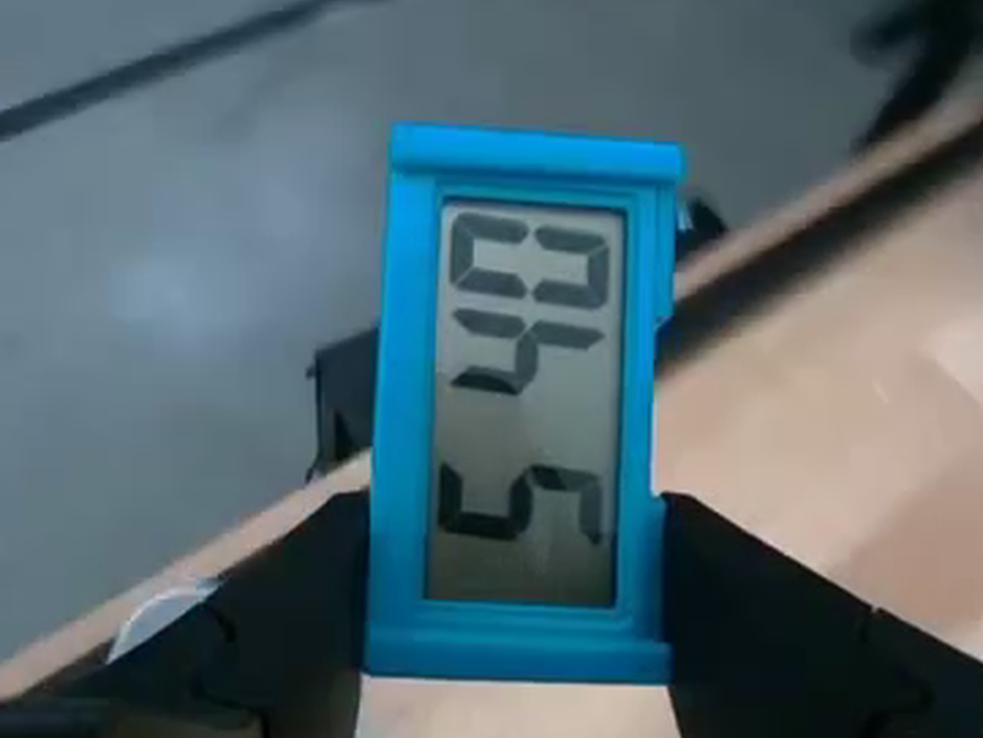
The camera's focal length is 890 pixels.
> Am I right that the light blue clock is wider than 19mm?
Yes.
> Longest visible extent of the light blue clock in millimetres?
61mm.
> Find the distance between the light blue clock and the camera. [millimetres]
102mm.
